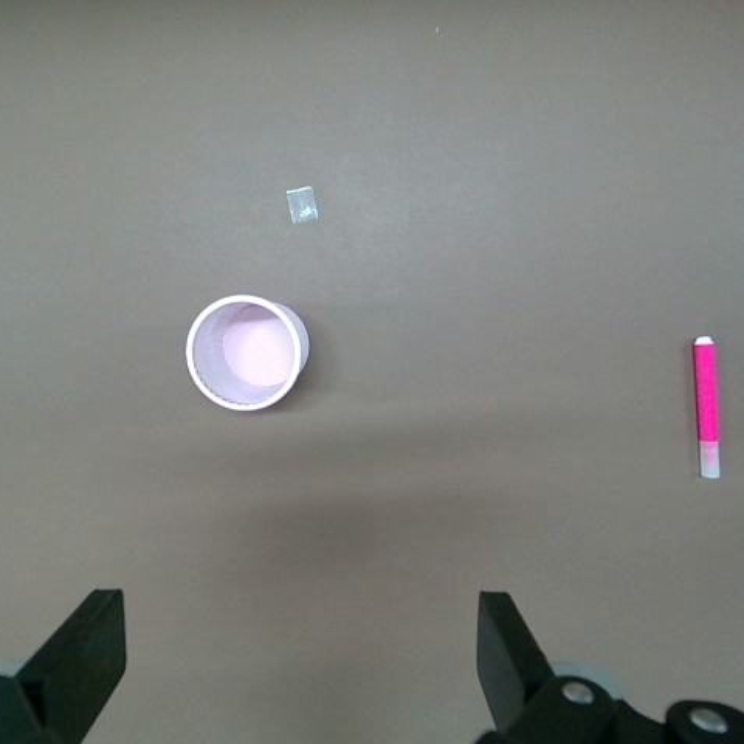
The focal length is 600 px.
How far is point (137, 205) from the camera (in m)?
0.540
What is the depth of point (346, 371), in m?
0.558
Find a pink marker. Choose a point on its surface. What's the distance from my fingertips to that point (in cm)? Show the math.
Where the fingertips would meet: at (303, 605), depth: about 16.4 cm
Pink marker: at (706, 391), depth: about 54.4 cm
Ahead = object depth - fingertip depth = 54.4 - 16.4 = 38.0 cm
Right of the fingertips: about 34.3 cm
Down from the fingertips: about -5.1 cm
Distance = sqrt(ahead^2 + right^2 + down^2) = sqrt(38.0^2 + 34.3^2 + (-5.1)^2) = 51.4 cm
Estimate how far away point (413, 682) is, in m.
0.607
